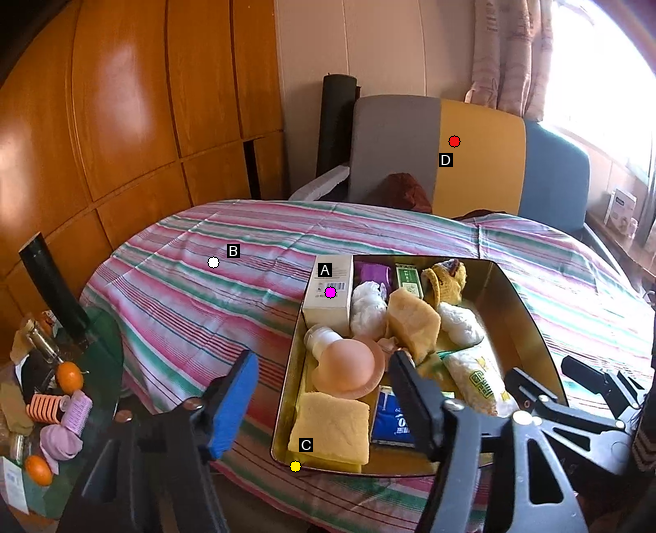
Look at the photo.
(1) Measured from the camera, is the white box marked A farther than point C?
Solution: Yes
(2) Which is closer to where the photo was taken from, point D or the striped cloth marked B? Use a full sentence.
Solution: Looking at point D and the striped cloth marked B, the camera sits closer to the striped cloth marked B.
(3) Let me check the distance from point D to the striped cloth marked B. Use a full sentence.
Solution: The segment joining point D and the striped cloth marked B has a length of 0.981 m.
